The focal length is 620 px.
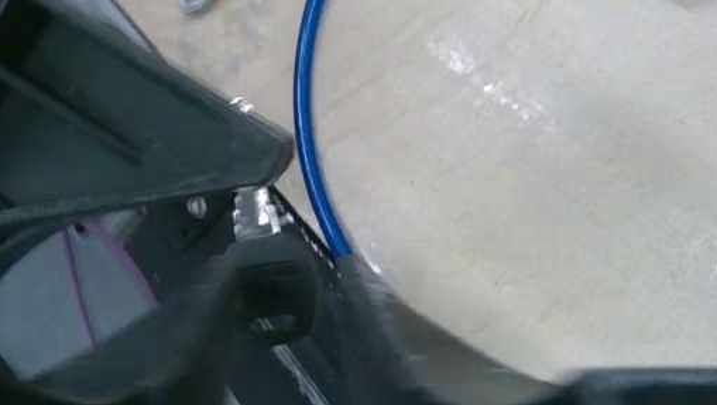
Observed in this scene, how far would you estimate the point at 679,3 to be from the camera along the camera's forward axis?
1.085 feet

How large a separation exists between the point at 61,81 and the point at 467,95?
26.2cm

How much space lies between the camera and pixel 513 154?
1.169 ft

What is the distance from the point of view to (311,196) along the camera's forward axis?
396 mm

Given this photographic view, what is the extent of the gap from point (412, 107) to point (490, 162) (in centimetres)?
5.9

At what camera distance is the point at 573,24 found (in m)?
0.350

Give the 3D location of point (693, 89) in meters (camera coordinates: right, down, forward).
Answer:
(0.168, -0.058, 0.324)

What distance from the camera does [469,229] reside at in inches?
14.24

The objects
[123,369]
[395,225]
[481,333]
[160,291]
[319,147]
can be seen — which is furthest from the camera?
[160,291]

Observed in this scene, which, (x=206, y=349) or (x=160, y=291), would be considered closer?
(x=206, y=349)

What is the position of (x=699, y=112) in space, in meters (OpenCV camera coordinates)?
(0.169, -0.046, 0.323)

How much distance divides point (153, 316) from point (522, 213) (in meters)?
0.284

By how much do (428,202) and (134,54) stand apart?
9.74 inches

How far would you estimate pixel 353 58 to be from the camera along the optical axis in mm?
403

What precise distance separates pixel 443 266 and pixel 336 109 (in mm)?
123

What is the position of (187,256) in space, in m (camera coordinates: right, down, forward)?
(-0.123, 0.038, 0.431)

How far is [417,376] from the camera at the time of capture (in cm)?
7.7

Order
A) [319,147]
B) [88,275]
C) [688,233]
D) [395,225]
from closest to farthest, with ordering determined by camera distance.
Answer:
[688,233], [395,225], [319,147], [88,275]

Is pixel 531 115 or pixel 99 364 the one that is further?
pixel 531 115

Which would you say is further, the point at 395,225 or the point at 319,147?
the point at 319,147

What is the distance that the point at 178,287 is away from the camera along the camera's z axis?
0.430 metres

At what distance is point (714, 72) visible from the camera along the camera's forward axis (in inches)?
12.66

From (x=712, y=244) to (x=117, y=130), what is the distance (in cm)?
28.6
